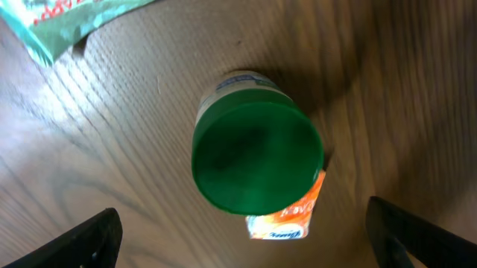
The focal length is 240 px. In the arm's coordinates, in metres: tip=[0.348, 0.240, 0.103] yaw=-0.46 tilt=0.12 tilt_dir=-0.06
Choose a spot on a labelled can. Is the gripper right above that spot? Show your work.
Labelled can: at (258, 155)
Going straight down, the gripper lands at: (229, 180)
Gap right in the image ≈ 0.014 m
Gap up in the image ≈ 0.014 m
Image right, in the arm's axes = (cos(yaw), sin(yaw)) = (cos(-0.46), sin(-0.46)) = (0.896, -0.444)
Image up, in the arm's axes = (-sin(yaw), cos(yaw)) = (0.444, 0.896)
Move = gap right × image right + gap up × image up = 0.014 × (0.896, -0.444) + 0.014 × (0.444, 0.896) = (0.019, 0.006) m
Target = tip + move = (0.348, 0.240) + (0.019, 0.006) = (0.367, 0.246) m
Distance to move = √(0.019² + 0.006²) = 0.01992 m
Lined up (within 0.02 m)? 0.01992 < 0.02, so yes
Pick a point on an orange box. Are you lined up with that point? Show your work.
Orange box: at (280, 225)
Going straight down, the gripper lands at: (229, 180)
Gap right in the image ≈ 0.048 m
Gap up in the image ≈ -0.082 m
Image right, in the arm's axes = (cos(yaw), sin(yaw)) = (cos(-0.46), sin(-0.46)) = (0.896, -0.444)
Image up, in the arm's axes = (-sin(yaw), cos(yaw)) = (0.444, 0.896)
Move = gap right × image right + gap up × image up = 0.048 × (0.896, -0.444) + (-0.082) × (0.444, 0.896) = (0.007, -0.095) m
Target = tip + move = (0.348, 0.240) + (0.007, -0.095) = (0.355, 0.145) m
Distance to move = √(0.007² + (-0.095)²) = 0.095 m
Lined up (within 0.02 m)? 0.095 ≥ 0.02, so no
